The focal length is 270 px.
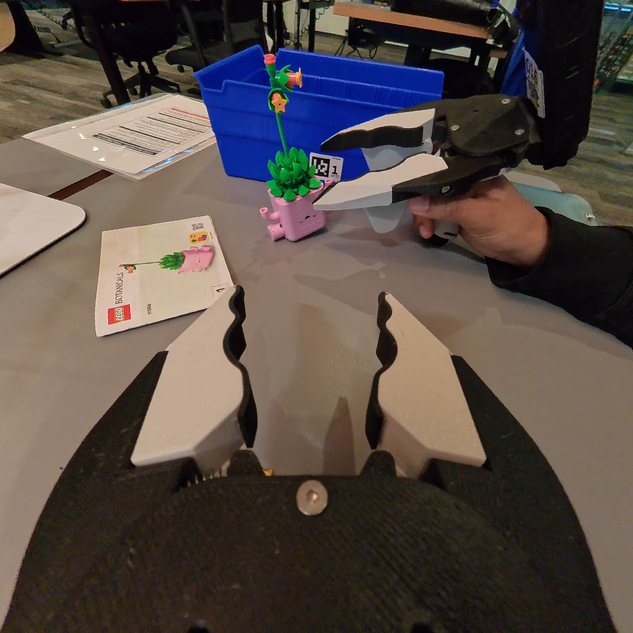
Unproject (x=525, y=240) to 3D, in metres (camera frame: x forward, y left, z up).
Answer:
(0.239, -0.188, 0.068)

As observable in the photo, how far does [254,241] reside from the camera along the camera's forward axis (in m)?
0.278

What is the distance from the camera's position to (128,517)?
5.1 cm

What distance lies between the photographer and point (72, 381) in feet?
0.573

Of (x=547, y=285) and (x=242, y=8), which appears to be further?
(x=242, y=8)

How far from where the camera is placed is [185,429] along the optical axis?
66mm

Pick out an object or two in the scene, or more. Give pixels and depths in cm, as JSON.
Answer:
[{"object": "instruction booklet", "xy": [161, 274], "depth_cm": 23.2}, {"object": "lego plant", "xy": [295, 209], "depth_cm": 25.0}, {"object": "blue bin", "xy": [325, 113], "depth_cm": 27.3}, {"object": "laminated sheet", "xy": [137, 133], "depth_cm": 41.1}]

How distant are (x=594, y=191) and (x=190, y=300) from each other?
298.3 cm

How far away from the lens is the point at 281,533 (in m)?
0.046

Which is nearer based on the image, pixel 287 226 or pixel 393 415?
pixel 393 415

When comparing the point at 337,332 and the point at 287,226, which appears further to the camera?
the point at 287,226

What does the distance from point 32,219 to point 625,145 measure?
14.888 ft

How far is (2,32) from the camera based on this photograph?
21.2 centimetres

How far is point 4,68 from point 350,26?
11.891ft

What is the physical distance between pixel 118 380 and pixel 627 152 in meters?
4.294

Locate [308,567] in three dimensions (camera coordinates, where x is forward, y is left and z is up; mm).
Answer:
(42, 1, -40)

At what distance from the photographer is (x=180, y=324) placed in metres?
0.209

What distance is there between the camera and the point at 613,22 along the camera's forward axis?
3808 millimetres
